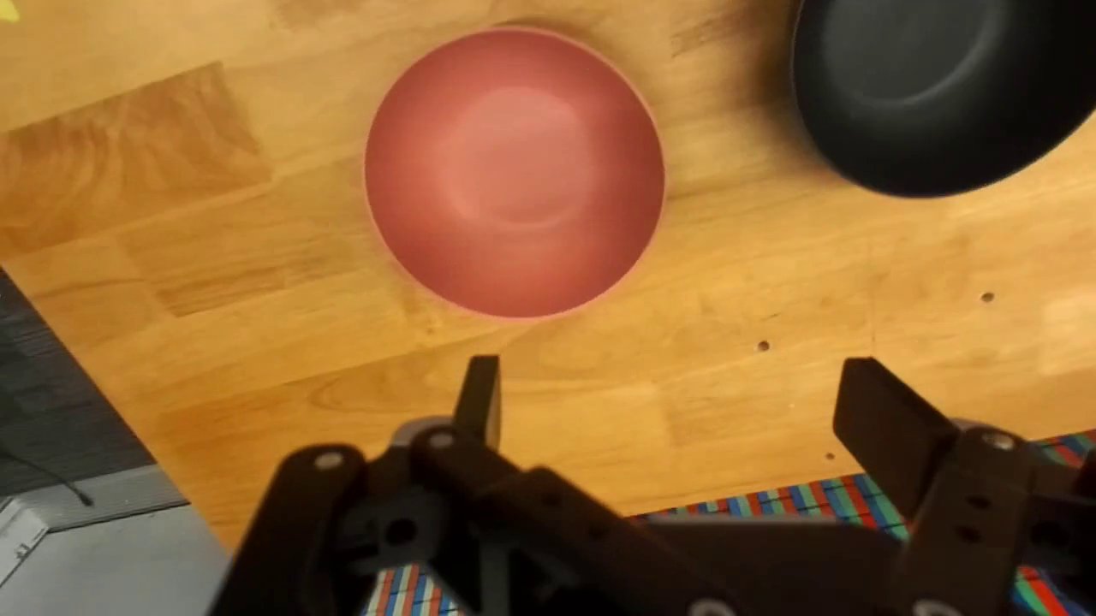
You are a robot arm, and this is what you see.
<question>the pink bowl located at <515, 171>, width</question>
<answer>Around 17.3 cm</answer>
